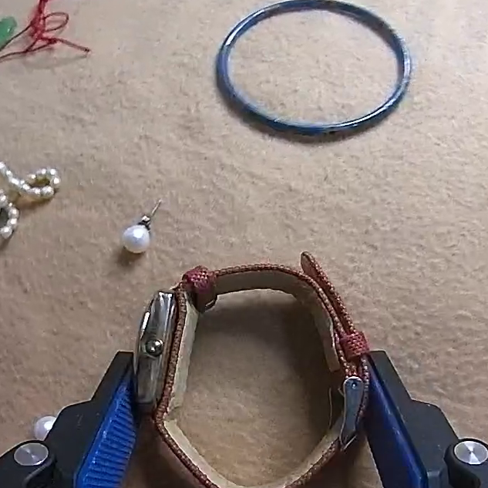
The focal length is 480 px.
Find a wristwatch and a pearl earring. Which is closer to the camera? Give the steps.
Wristwatch: at (168, 323), depth: about 11.2 cm
Pearl earring: at (138, 236), depth: about 14.1 cm
Compare the depths: 11.2 < 14.1
Closer: wristwatch
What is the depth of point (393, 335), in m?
0.13
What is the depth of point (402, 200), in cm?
14.0
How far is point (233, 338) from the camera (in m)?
0.13
